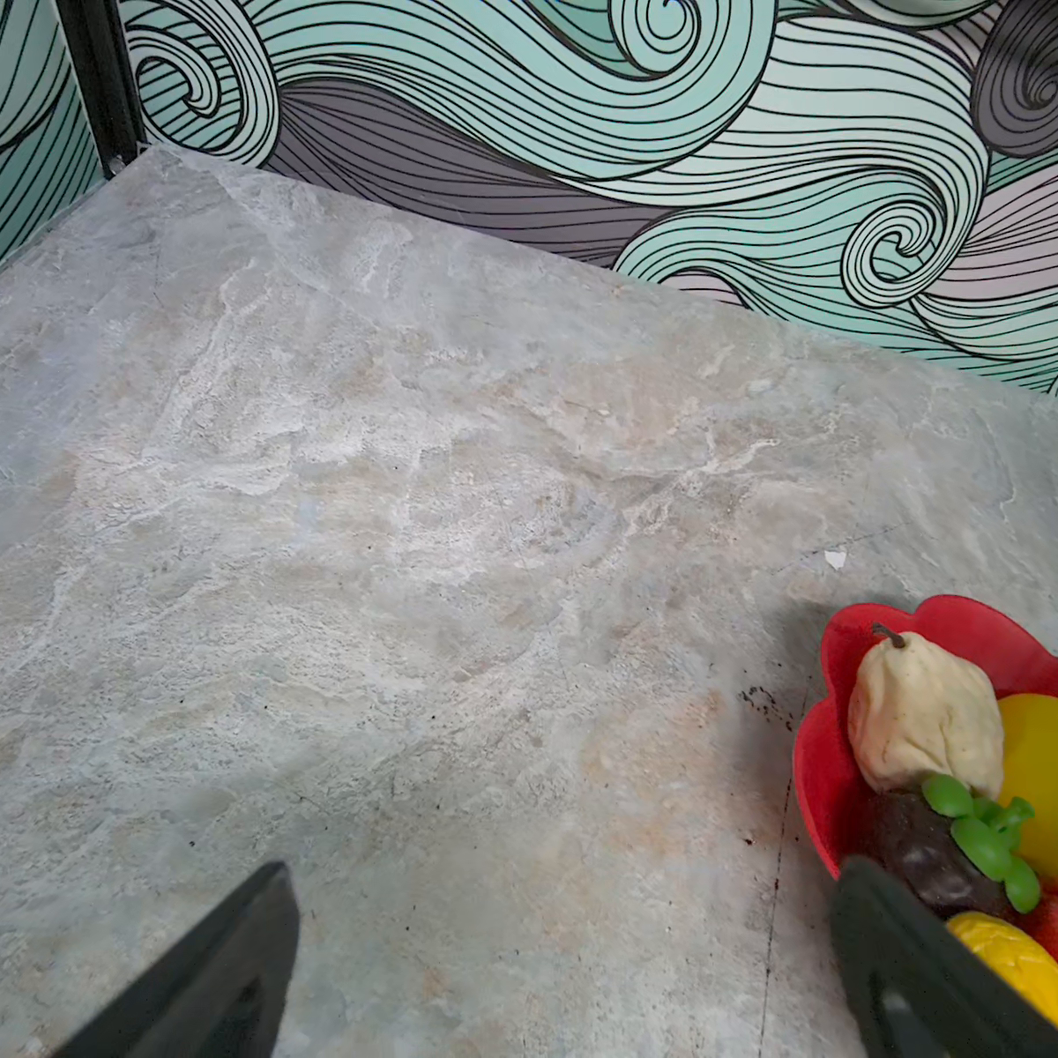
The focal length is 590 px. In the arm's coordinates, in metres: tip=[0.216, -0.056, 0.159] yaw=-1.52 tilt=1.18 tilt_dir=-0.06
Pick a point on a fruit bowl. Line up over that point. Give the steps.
Fruit bowl: at (1014, 666)
Where the gripper would land: (445, 997)
Offset right in the picture ≈ 0.299 m
Offset up in the picture ≈ 0.142 m
Picture right, in the arm's axes = (cos(yaw), sin(yaw)) = (cos(-1.52), sin(-1.52)) = (0.051, -0.999)
Picture up, in the arm's axes = (-sin(yaw), cos(yaw)) = (0.999, 0.051)
Move = offset right × picture right + offset up × picture up = 0.299 × (0.051, -0.999) + 0.142 × (0.999, 0.051) = (0.157, -0.291) m
New position = tip + move = (0.216, -0.056) + (0.157, -0.291) = (0.373, -0.347) m
Distance to move = √(0.157² + (-0.291)²) = 0.331 m
Already lined up (within 0.02 m)? 0.331 ≥ 0.02, so no
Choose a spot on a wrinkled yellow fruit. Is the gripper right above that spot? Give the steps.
Wrinkled yellow fruit: at (1002, 945)
Where the gripper would land: (445, 997)
Offset right in the picture ≈ 0.179 m
Offset up in the picture ≈ 0.009 m
Picture right, in the arm's axes = (cos(yaw), sin(yaw)) = (cos(-1.52), sin(-1.52)) = (0.051, -0.999)
Picture up, in the arm's axes = (-sin(yaw), cos(yaw)) = (0.999, 0.051)
Move = offset right × picture right + offset up × picture up = 0.179 × (0.051, -0.999) + 0.009 × (0.999, 0.051) = (0.018, -0.178) m
New position = tip + move = (0.216, -0.056) + (0.018, -0.178) = (0.234, -0.234) m
Distance to move = √(0.018² + (-0.178)²) = 0.179 m
Lined up (within 0.02 m)? 0.179 ≥ 0.02, so no
